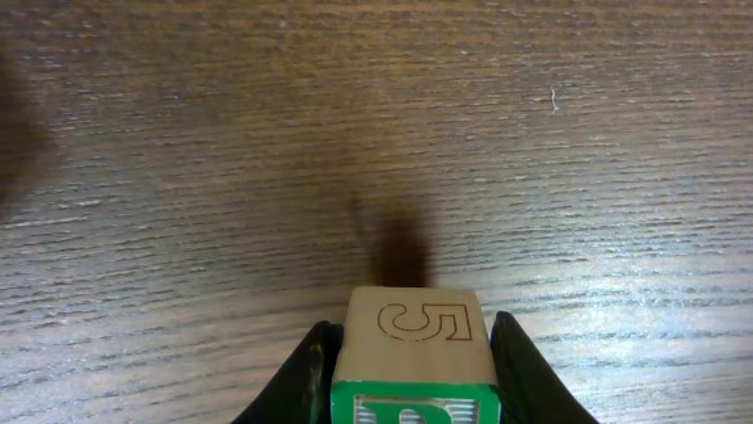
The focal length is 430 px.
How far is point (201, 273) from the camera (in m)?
0.107
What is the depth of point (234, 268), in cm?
10.8
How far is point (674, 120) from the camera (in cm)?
11.0
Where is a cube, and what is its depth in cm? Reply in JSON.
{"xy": [413, 381], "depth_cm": 7.4}
